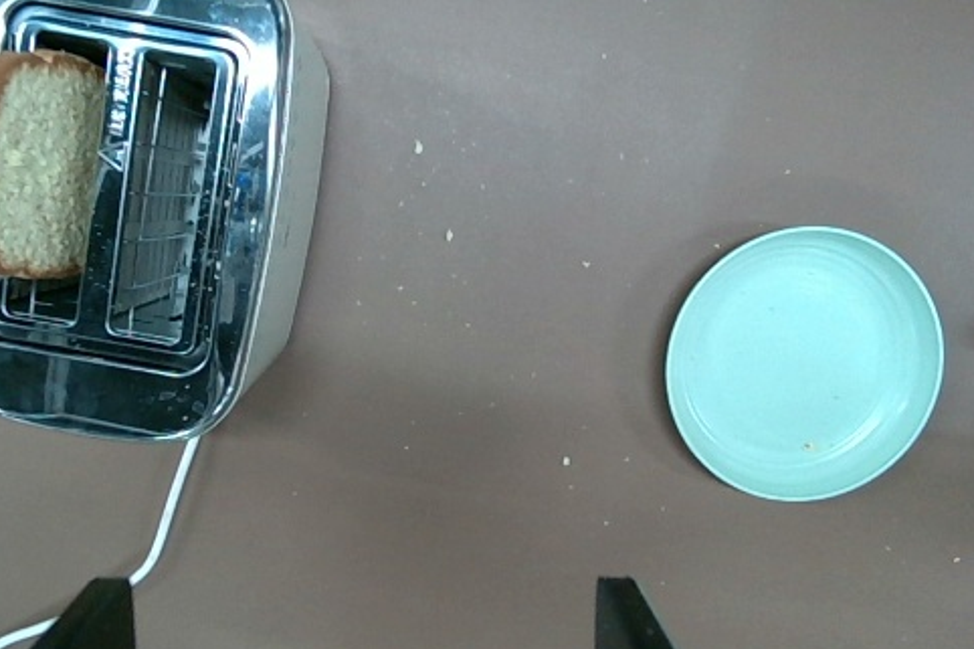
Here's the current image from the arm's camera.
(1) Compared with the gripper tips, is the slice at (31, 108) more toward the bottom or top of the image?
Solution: top
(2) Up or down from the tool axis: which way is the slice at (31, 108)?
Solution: up
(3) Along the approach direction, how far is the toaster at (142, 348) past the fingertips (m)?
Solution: 0.22 m
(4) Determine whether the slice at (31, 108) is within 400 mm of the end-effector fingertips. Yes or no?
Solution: yes
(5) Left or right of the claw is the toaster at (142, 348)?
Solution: left
